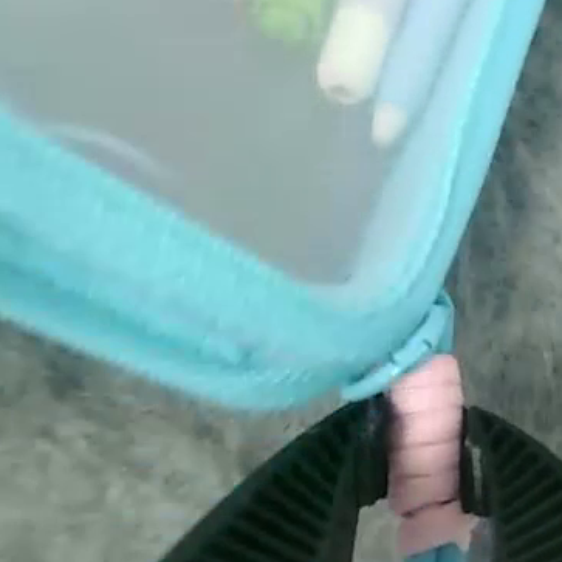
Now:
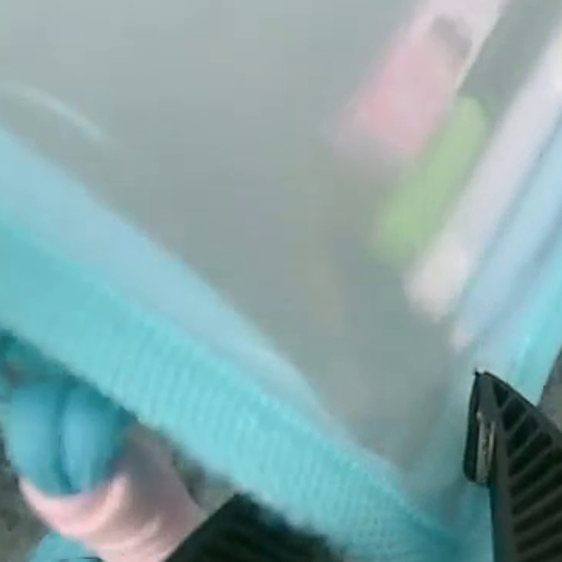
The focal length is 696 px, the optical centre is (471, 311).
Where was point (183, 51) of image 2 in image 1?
out of view
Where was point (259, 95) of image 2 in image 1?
out of view
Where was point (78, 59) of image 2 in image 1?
out of view
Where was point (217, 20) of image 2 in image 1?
out of view
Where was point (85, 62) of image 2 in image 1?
out of view
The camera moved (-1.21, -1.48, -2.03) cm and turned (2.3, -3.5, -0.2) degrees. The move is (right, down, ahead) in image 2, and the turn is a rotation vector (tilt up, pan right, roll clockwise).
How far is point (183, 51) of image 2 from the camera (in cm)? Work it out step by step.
In image 1: out of view, so can't triangulate
Estimated depth ≈ 14.8 cm
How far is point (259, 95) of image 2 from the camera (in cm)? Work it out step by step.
In image 1: out of view, so can't triangulate
Estimated depth ≈ 15.5 cm
